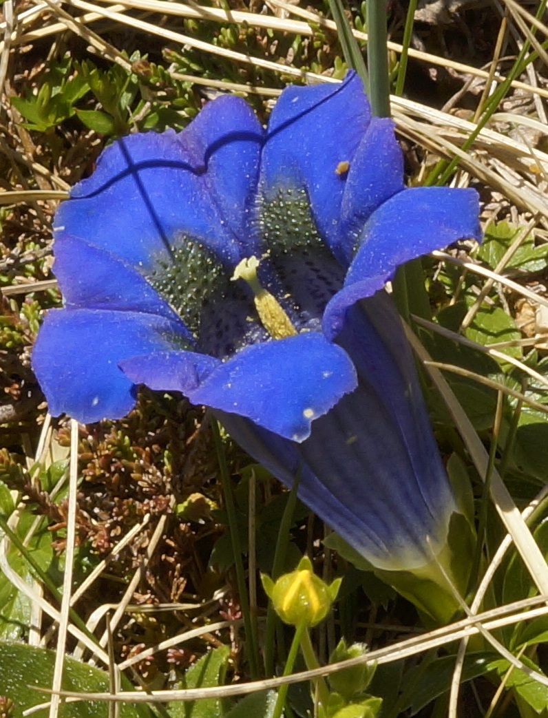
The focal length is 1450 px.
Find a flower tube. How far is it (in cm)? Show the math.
Pixel: (266, 302)
Opposite edges: (136, 137), (445, 543)
Apparent span = √((445 - 136)² + (543 - 137)²) = 510 px
Actual span ≈ 5.5 cm
Distance = focal length × actual span / apparent span = 1450 × 5.5 / 510 = 15.6 cm
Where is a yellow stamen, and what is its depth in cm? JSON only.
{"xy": [264, 301], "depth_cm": 16.0}
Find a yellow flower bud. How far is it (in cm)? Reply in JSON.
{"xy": [301, 595], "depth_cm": 13.7}
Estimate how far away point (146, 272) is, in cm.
16.1
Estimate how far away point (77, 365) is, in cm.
14.2
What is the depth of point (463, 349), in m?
0.183
